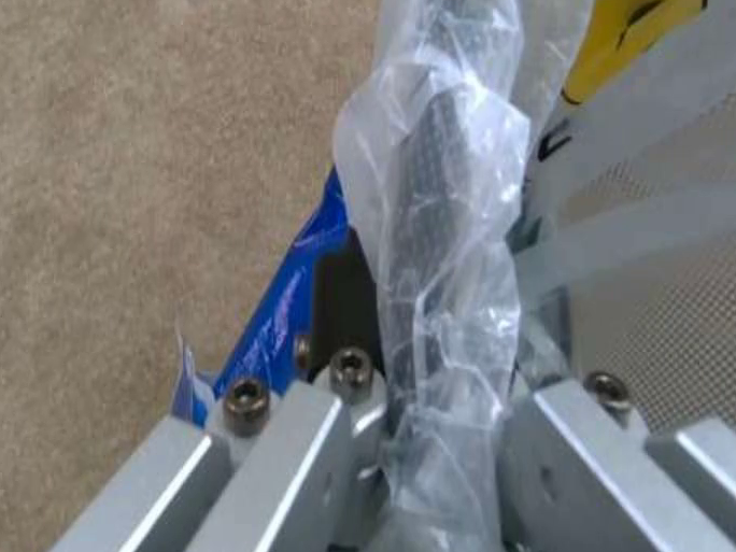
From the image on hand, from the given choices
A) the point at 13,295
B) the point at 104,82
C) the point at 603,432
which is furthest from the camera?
the point at 104,82

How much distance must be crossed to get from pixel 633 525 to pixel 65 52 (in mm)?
480

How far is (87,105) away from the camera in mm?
412

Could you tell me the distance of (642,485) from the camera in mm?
73

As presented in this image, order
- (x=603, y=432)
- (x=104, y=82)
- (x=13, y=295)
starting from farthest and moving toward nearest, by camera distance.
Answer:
1. (x=104, y=82)
2. (x=13, y=295)
3. (x=603, y=432)

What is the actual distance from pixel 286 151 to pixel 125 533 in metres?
0.392

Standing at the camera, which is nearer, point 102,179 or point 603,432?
point 603,432

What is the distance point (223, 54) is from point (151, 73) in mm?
62

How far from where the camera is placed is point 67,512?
352 millimetres

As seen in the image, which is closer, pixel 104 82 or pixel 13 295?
pixel 13 295

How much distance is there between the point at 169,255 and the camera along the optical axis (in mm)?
403

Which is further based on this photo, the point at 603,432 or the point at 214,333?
the point at 214,333

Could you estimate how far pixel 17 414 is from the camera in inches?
14.03

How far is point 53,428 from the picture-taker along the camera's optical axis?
0.360 m

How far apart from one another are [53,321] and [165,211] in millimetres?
101

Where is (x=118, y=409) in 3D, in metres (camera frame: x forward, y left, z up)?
(0.372, 0.181, -0.072)

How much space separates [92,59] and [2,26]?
7.5cm

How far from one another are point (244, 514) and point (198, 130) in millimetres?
398

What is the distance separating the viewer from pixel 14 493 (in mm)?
348

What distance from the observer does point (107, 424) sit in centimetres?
36.8

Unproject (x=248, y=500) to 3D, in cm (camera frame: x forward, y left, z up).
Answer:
(7.1, 1.6, -2.3)

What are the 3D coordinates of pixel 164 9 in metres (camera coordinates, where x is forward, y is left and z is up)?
(0.444, 0.180, 0.177)

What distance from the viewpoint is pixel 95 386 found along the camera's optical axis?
0.372 m
